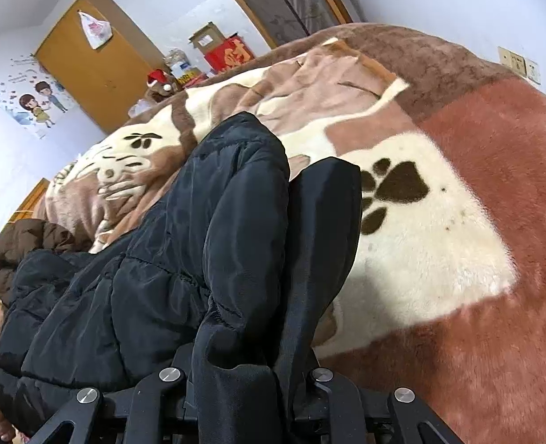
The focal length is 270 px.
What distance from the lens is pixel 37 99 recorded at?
60.28 inches

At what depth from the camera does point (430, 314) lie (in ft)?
0.699

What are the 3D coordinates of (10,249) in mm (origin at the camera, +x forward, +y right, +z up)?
(596, -875, -60)

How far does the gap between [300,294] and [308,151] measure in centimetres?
41.7

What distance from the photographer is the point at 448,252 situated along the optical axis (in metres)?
0.229

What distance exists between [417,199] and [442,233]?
0.055 metres

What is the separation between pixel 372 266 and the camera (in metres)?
0.278

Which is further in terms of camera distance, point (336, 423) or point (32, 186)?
point (32, 186)

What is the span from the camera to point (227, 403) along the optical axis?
0.063 m

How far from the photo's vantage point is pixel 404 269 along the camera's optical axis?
0.828 ft

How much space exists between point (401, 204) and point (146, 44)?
108.79 inches

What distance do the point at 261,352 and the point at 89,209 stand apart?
0.869 m

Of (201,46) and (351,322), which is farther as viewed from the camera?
(201,46)

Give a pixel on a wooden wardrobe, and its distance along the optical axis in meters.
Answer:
(98, 62), 1.757 meters

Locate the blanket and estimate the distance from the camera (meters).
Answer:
(444, 244), 0.235 meters

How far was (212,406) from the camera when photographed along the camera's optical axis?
63 mm

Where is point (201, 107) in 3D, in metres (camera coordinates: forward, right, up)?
(0.885, -0.239, 0.411)

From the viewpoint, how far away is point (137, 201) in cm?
77.1
